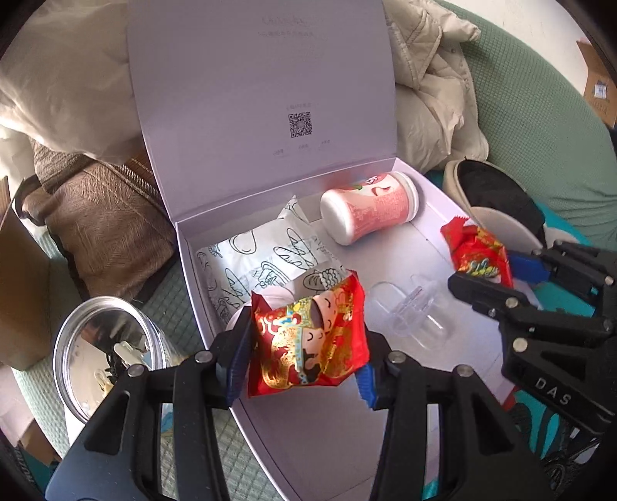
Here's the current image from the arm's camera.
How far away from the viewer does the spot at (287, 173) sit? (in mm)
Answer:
179 mm
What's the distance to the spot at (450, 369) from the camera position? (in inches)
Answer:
5.6 in
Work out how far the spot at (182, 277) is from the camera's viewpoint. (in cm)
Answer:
19.0 cm
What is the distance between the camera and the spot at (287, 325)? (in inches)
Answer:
3.8 in
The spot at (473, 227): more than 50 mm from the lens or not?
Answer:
yes
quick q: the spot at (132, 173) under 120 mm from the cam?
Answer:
no
